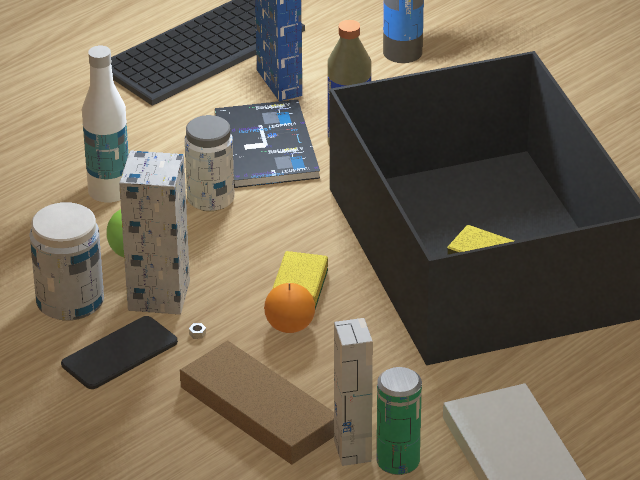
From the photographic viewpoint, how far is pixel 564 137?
11.064ft

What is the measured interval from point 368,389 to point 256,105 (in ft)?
2.537

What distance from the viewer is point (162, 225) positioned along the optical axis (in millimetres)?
3161

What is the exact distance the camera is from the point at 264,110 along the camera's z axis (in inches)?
141.65

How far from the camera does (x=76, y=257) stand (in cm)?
317.4

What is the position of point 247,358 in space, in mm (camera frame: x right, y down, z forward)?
(-92, 150, 3131)

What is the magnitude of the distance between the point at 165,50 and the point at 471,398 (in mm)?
912

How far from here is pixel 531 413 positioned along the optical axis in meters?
3.051

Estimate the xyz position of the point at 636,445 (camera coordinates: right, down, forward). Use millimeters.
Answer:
(390, 253, 3043)

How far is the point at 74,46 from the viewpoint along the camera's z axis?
376.1 centimetres

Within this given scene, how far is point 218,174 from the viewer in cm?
338.5

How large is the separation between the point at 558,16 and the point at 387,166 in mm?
507

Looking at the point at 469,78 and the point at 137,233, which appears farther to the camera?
the point at 469,78

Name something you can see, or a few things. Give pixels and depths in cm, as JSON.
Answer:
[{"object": "bottle", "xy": [104, 129], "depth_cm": 337.0}, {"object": "phone", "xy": [119, 352], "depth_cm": 317.6}]

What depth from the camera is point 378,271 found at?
330.1 cm

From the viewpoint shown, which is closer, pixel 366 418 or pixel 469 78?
pixel 366 418

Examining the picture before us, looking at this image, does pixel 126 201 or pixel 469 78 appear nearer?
pixel 126 201

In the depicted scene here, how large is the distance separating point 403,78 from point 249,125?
28.8cm
